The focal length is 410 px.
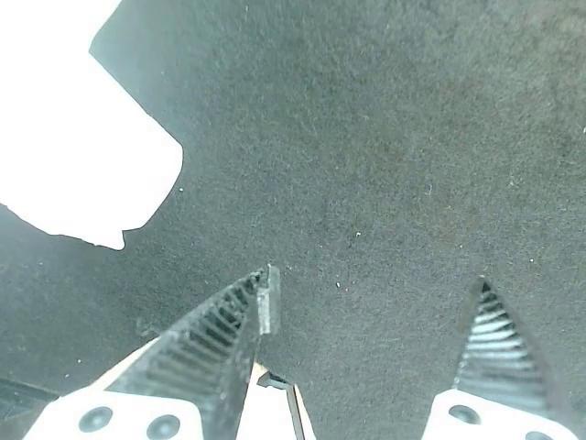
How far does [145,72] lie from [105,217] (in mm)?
69

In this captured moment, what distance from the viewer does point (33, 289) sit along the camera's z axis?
8.09 inches

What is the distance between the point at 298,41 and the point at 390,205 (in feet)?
0.282

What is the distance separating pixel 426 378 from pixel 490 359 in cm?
15.4

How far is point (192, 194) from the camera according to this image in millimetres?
196

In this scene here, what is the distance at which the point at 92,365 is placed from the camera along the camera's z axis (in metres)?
0.217

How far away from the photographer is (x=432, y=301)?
0.216 meters

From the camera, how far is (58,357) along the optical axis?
0.216 m

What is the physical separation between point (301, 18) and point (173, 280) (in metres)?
0.135

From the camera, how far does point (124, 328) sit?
213 millimetres

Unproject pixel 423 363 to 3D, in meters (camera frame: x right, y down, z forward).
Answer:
(0.072, 0.080, 0.225)

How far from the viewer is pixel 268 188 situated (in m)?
0.196

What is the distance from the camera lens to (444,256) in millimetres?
209

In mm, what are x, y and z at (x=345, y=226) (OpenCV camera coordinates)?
(28, 6, 203)

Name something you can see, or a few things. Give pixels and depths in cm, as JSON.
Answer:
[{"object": "white shirt", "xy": [81, 156], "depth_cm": 18.8}]
